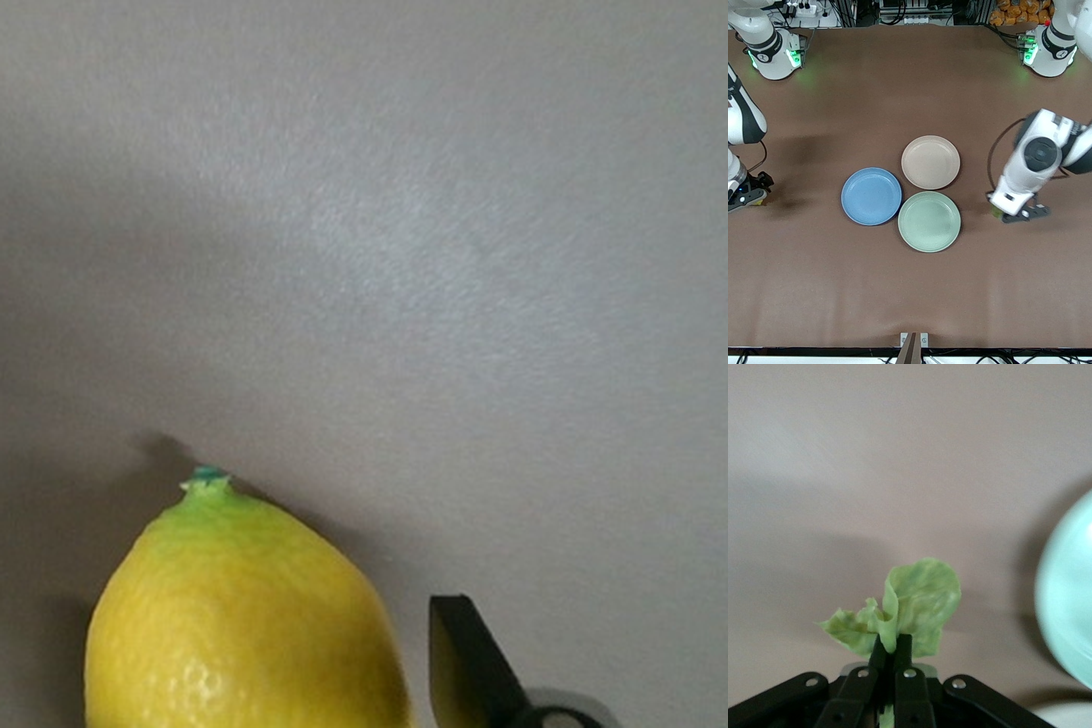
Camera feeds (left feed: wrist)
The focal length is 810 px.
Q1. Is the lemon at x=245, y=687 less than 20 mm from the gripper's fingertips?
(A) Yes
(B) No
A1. (B) No

